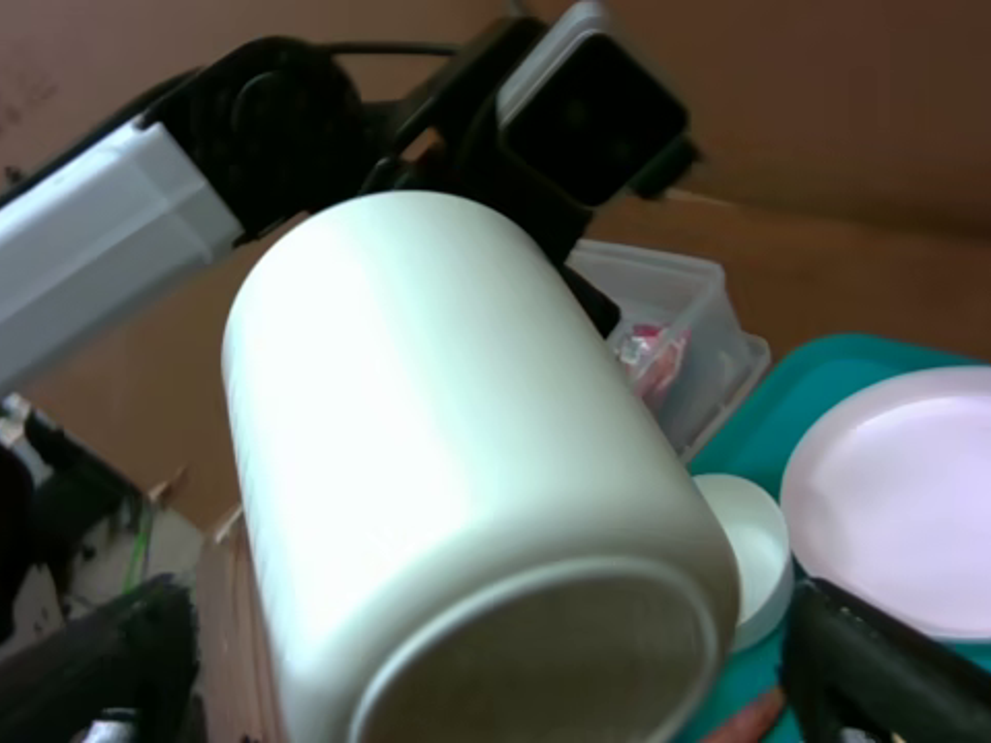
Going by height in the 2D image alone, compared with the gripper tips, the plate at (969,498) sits higher.
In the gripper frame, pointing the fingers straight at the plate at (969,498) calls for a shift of 28cm right and 16cm down.
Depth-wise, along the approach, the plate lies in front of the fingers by 26cm.
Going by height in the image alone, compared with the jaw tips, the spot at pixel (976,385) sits higher.
